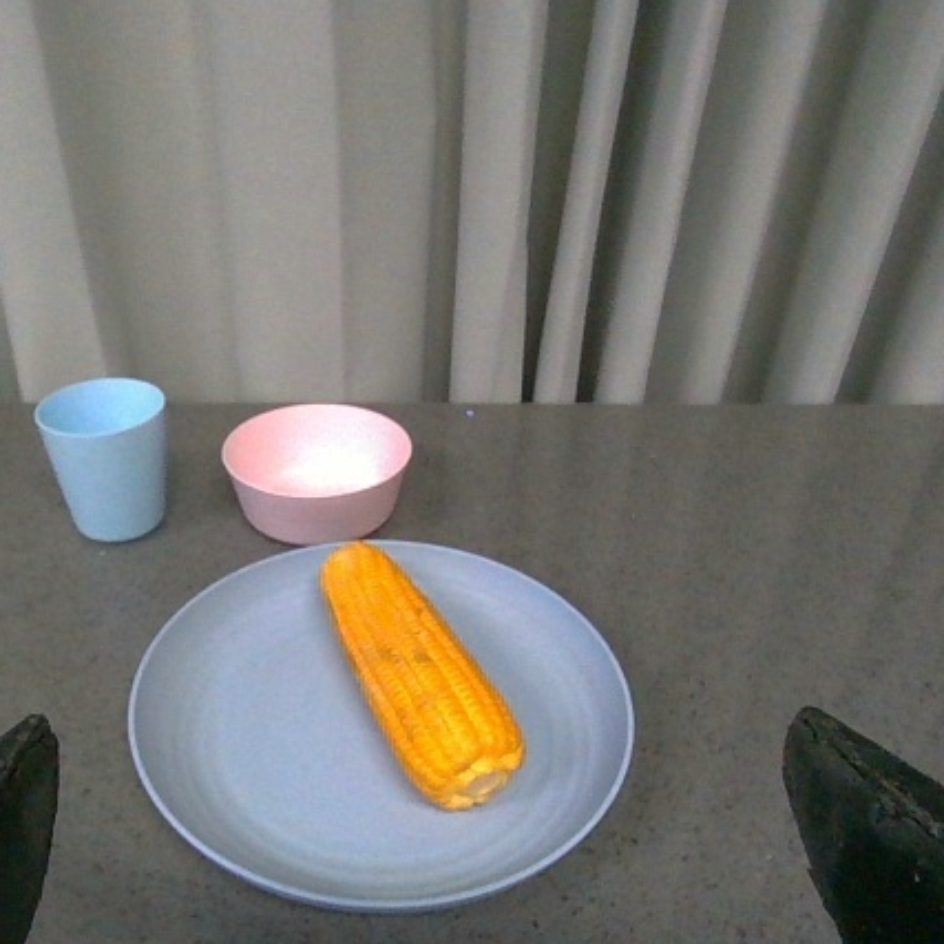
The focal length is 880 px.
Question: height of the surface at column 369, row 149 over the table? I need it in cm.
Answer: 19.7 centimetres.

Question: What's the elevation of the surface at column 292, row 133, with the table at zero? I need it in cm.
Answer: 20.9 centimetres.

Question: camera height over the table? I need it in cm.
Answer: 30.9 centimetres.

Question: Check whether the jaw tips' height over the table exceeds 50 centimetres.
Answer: No.

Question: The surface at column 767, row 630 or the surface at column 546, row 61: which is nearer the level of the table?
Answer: The surface at column 767, row 630.

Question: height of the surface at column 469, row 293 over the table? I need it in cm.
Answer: 9.5 centimetres.

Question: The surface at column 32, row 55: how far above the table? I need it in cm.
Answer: 25.6 centimetres.

